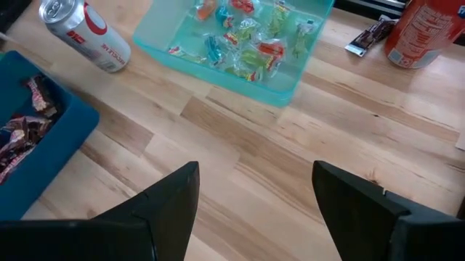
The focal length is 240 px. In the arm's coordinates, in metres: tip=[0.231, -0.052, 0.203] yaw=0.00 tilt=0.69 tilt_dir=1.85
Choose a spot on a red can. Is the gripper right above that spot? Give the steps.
Red can: at (429, 29)
Going straight down, the gripper lands at: (282, 192)
Error right in the picture: about 0.172 m
Error up in the picture: about 0.169 m
Picture right, in the arm's axes = (cos(yaw), sin(yaw)) = (cos(0.00), sin(0.00)) = (1.000, 0.000)
Picture up, in the arm's axes = (-sin(yaw), cos(yaw)) = (0.000, 1.000)
Move = error right * picture right + error up * picture up = 0.172 * (1.000, 0.000) + 0.169 * (0.000, 1.000) = (0.172, 0.169) m
Target = tip + move = (0.231, -0.052) + (0.172, 0.169) = (0.403, 0.117) m
Length of the move = sqrt(0.172^2 + 0.169^2) = 0.241 m
Lined up (within 0.02 m)? 0.241 >= 0.02, so no
